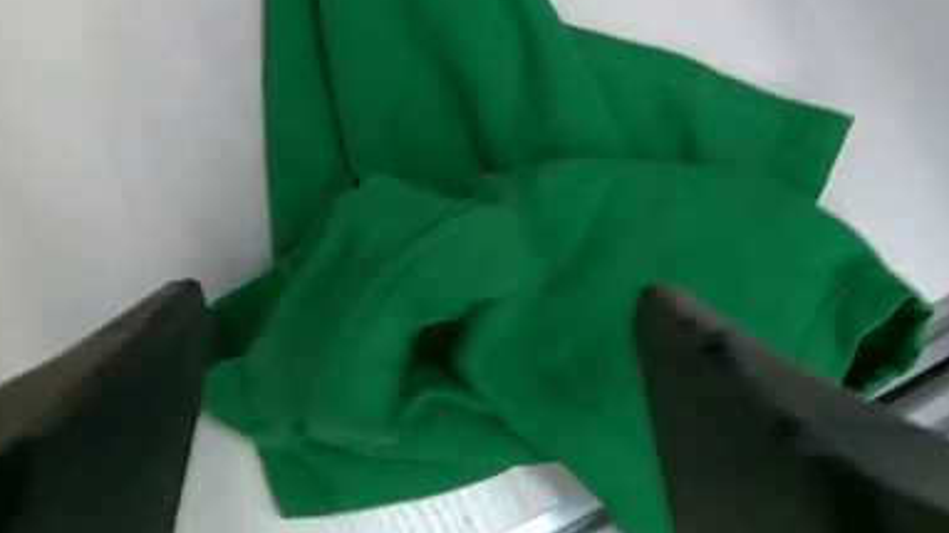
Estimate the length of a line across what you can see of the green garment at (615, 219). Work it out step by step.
Real size ~ 26.5 cm
Opposite edges: (268, 176), (870, 251)
Apparent size = sqrt((870 - 268)**2 + (251 - 176)**2) = 607 px
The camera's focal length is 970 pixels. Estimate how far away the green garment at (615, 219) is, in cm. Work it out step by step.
Depth = focal length * real size / apparent size = 970 * 26.5 / 607 = 42.3 cm
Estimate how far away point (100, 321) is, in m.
0.373
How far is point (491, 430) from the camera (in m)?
0.370
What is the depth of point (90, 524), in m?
0.100
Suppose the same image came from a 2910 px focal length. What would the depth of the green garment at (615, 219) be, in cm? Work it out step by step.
Depth = focal length * real size / apparent size = 2910 * 26.5 / 607 = 127.0 cm
